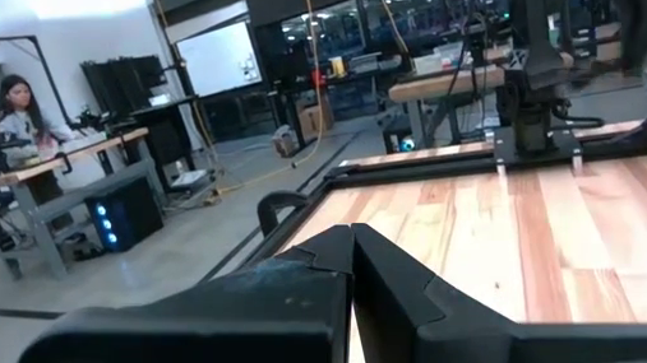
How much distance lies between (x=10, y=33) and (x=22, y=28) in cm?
11.7

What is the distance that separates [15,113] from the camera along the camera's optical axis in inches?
126.88

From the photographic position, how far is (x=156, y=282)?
101.18 inches

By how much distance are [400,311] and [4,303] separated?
361.4 cm

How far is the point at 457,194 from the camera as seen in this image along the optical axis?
0.669 metres

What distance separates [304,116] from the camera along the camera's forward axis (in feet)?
17.198

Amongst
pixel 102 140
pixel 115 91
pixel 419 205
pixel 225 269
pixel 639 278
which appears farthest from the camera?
pixel 115 91

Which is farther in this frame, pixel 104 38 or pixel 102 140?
pixel 104 38

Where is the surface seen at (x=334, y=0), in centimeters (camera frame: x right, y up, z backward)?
(12.5, 202.1, -455.1)

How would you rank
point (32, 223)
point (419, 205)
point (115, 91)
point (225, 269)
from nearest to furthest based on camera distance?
point (419, 205) → point (225, 269) → point (32, 223) → point (115, 91)

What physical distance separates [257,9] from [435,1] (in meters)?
2.012

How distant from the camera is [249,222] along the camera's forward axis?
3195 millimetres

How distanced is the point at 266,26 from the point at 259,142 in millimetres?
1455

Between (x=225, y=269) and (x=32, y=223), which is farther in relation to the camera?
(x=32, y=223)

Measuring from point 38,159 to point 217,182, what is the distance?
171.4cm

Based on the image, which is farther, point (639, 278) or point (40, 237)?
point (40, 237)

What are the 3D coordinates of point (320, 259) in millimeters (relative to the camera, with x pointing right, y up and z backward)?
(-1, -15, -83)

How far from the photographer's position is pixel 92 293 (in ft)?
8.610

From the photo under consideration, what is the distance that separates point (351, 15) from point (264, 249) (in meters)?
4.391

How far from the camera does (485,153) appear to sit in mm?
766

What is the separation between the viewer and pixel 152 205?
11.519ft

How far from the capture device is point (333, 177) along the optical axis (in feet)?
2.803

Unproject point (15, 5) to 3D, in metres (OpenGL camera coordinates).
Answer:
(-3.114, 1.782, -3.984)
